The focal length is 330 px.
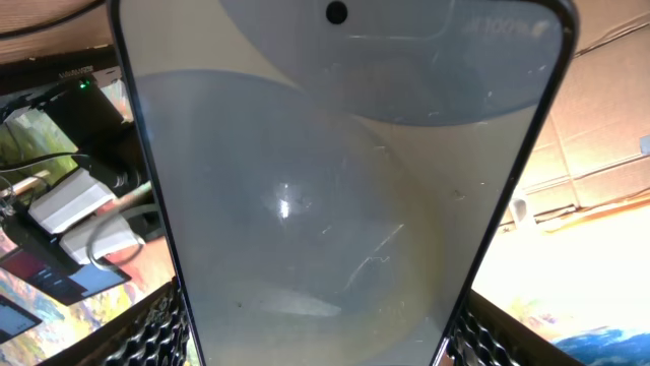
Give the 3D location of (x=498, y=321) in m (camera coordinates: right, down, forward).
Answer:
(0.038, 0.031, 0.073)

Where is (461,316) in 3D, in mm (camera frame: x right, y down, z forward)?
(36, 35, 87)

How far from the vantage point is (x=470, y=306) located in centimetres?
8.4

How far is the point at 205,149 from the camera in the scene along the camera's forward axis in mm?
66

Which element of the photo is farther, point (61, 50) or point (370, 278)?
point (61, 50)

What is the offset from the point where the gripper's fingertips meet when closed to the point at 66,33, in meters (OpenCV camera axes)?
(-0.259, -0.185, 0.232)

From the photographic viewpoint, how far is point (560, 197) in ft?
2.972

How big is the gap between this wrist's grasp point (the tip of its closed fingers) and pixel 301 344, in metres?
0.013

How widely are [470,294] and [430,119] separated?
5.0 cm

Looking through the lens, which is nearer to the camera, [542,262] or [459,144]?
[459,144]

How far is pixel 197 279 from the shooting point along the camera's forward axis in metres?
0.081

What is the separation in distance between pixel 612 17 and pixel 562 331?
100.6 cm

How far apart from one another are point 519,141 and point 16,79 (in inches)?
16.97

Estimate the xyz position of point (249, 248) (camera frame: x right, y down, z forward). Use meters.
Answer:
(-0.018, 0.015, 0.076)

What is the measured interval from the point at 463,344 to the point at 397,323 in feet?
0.063

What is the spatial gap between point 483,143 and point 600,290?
1.328 metres

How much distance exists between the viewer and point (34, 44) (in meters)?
0.312

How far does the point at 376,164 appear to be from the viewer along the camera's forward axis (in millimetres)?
66

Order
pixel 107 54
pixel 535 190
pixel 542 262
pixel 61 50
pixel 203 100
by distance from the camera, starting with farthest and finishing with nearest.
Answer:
pixel 542 262 → pixel 535 190 → pixel 107 54 → pixel 61 50 → pixel 203 100

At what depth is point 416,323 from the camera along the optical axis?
3.35 inches

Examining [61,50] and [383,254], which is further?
[61,50]

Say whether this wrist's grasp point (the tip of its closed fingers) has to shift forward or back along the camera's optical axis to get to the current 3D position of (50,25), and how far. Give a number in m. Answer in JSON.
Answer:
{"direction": "forward", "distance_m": 0.204}

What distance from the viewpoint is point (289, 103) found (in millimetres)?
61

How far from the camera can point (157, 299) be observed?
7.8 cm

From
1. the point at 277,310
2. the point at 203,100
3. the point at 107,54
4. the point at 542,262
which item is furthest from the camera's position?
the point at 542,262

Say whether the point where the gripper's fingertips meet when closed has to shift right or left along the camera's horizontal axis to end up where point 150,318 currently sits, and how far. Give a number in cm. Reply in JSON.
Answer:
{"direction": "left", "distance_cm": 3.7}

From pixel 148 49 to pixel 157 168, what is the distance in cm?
2.3
